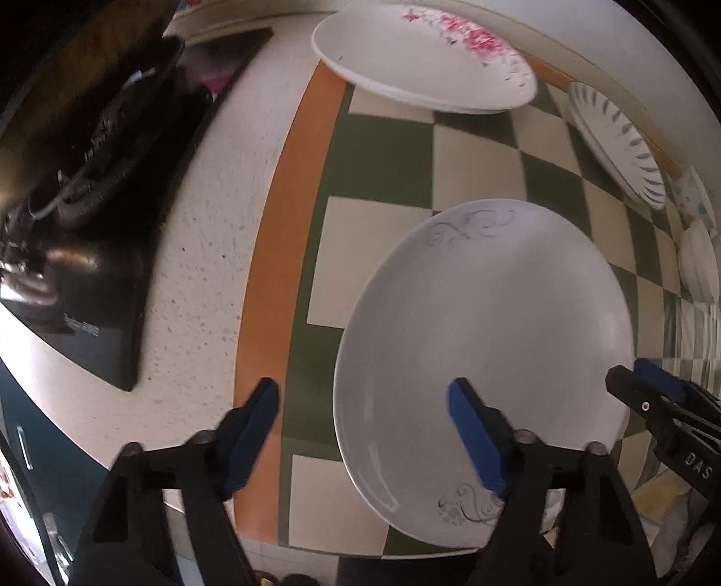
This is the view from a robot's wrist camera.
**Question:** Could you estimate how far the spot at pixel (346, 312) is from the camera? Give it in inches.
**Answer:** It's roughly 6.3 inches from the lens.

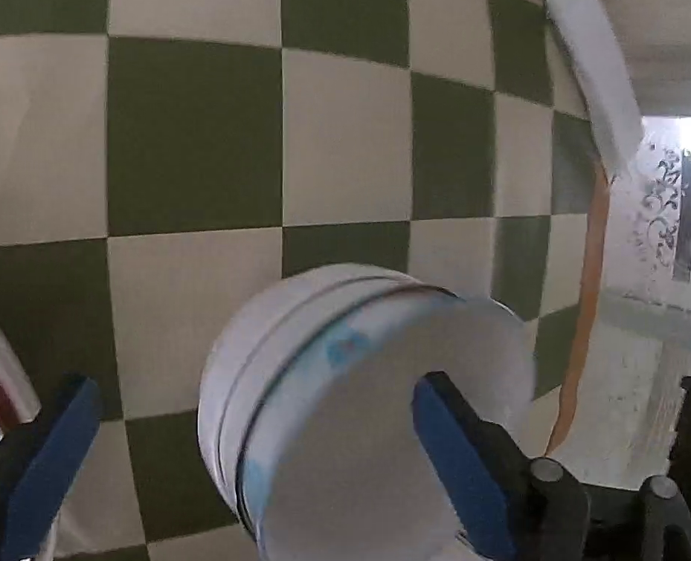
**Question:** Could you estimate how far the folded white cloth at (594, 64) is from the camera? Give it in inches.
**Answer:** It's roughly 12.0 inches from the lens.

